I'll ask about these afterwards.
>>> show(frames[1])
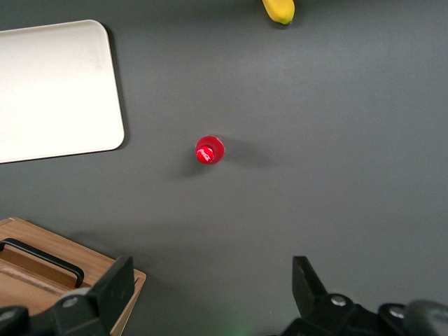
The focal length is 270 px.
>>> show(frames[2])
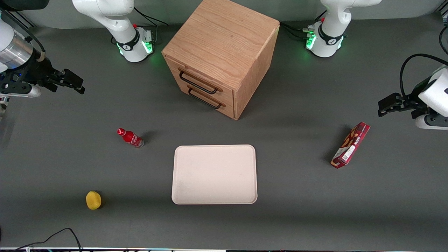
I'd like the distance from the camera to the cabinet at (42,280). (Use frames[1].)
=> From where the picture was taken, the cabinet at (42,280) is about 48.4 centimetres away.
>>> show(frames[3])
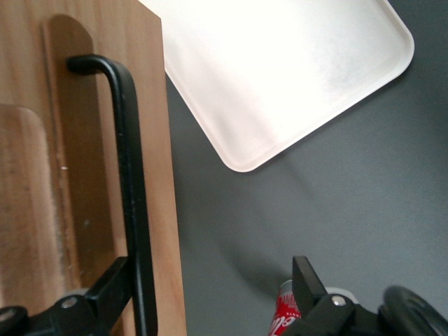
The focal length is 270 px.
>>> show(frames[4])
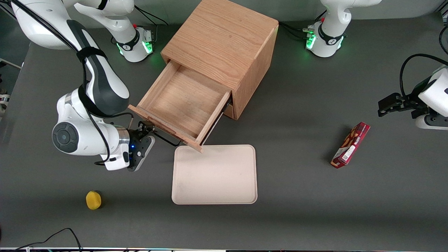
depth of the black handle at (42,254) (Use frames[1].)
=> The distance from the camera to the black handle at (42,254) is 52.1 centimetres.
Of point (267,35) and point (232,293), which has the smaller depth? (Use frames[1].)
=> When point (267,35) and point (232,293) are compared by distance to the camera, the closer is point (267,35).
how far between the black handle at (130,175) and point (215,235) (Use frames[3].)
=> The black handle at (130,175) and point (215,235) sit about 29.5 centimetres from each other.
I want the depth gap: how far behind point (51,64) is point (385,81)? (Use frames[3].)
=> Measured from the camera, point (385,81) sits behind point (51,64) by 18.2 centimetres.
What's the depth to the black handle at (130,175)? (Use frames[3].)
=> The depth of the black handle at (130,175) is 13.4 centimetres.
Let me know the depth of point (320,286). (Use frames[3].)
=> The z-distance from the camera to point (320,286) is 10.9 centimetres.
